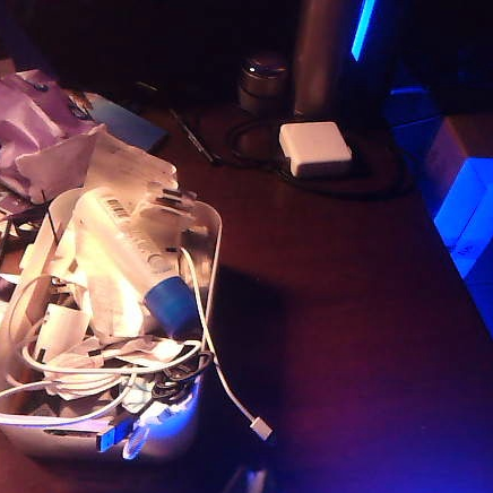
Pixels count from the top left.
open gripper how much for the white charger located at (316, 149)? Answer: I'd estimate 0.09 metres.
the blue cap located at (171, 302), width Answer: 0.04 metres wide.
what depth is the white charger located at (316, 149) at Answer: About 0.65 metres.
